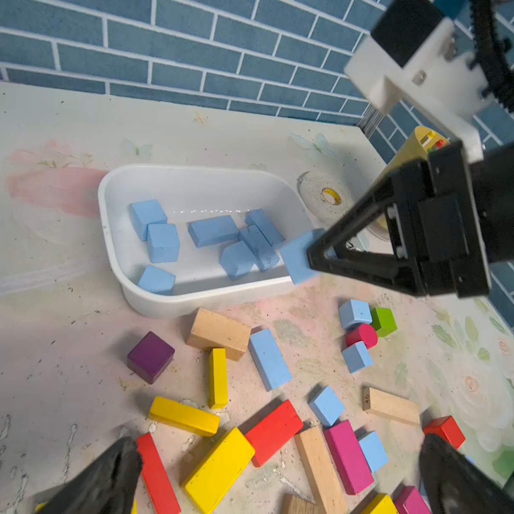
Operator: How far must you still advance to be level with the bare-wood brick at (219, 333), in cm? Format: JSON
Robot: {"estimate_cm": 17.6}
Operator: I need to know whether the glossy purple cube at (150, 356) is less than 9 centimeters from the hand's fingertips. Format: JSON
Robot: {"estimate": false}
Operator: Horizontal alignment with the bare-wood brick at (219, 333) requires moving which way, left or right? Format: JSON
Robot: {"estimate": "left"}
